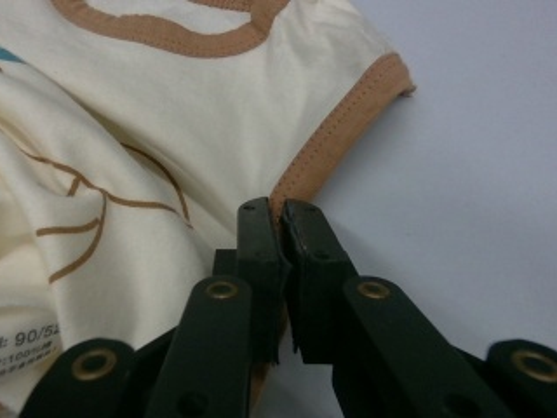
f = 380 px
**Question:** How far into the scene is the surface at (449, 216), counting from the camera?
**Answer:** about 0.122 m

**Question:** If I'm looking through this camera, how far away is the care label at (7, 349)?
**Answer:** about 0.088 m

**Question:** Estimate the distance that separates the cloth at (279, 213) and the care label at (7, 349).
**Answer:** about 0.076 m

